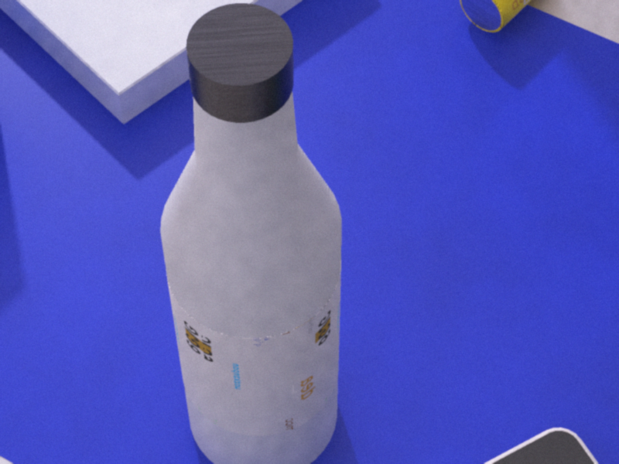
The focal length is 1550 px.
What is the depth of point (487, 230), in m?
0.68
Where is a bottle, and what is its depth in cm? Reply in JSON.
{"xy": [252, 253], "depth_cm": 48.3}
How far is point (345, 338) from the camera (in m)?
0.65
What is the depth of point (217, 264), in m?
0.49
